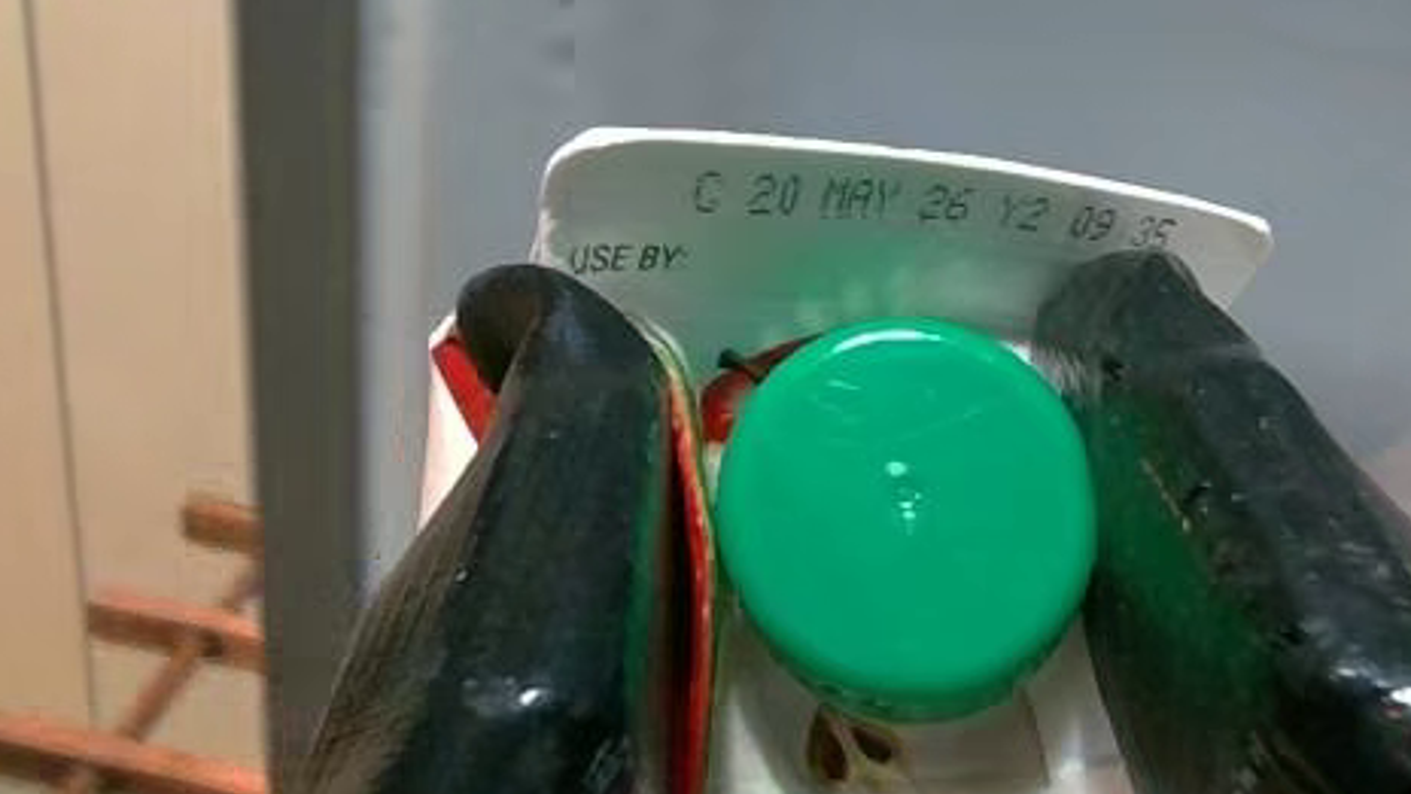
width (the round green cap)	2.7 cm
range the round green cap to the small juice carton	2.2 cm
